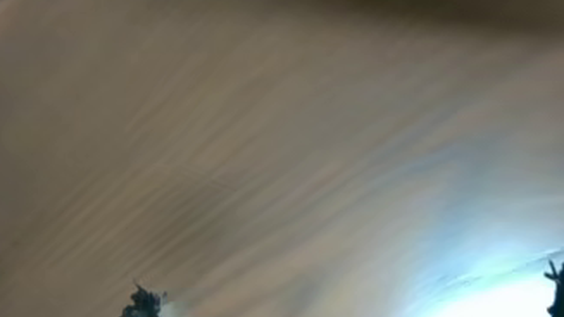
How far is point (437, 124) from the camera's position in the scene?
0.683 feet

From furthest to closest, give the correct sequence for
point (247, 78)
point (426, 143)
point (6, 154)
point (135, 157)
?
point (6, 154)
point (135, 157)
point (247, 78)
point (426, 143)

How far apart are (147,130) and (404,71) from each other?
0.374ft

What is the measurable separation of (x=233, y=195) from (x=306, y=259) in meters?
0.041

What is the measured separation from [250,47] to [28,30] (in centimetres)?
10.8

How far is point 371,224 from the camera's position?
8.75 inches

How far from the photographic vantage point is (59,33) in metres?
0.258

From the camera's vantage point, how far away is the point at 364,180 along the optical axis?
0.221 m

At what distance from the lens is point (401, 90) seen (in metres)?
0.211

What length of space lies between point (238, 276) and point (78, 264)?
0.080 metres

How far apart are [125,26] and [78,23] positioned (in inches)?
0.92

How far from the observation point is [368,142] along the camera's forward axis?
218mm

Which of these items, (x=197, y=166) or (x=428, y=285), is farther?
(x=197, y=166)

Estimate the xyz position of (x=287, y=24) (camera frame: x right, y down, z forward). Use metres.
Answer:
(0.003, -0.053, 0.223)

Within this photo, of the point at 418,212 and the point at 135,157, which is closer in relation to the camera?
the point at 418,212

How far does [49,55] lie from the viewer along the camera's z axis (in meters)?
0.262

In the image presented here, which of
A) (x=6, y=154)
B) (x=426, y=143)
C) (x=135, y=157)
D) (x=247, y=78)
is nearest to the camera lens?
(x=426, y=143)

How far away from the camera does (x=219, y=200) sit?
0.243m

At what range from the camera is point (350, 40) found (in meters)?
0.215

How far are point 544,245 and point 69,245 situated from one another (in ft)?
0.684

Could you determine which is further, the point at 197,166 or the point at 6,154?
the point at 6,154

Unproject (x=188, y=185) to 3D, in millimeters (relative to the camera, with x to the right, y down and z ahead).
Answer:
(-39, 11, 247)

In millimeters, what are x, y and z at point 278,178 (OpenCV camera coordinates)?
(-1, 8, 233)
